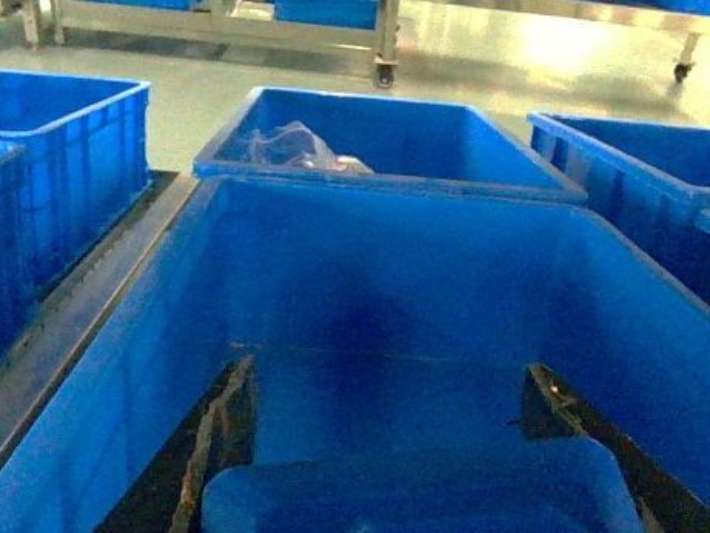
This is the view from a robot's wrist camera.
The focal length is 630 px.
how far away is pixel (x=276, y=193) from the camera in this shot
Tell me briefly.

Roughly 50.6 cm.

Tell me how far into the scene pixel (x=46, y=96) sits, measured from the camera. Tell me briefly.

93.5 cm, roughly.

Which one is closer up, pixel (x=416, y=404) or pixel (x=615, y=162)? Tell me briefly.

That's pixel (x=416, y=404).

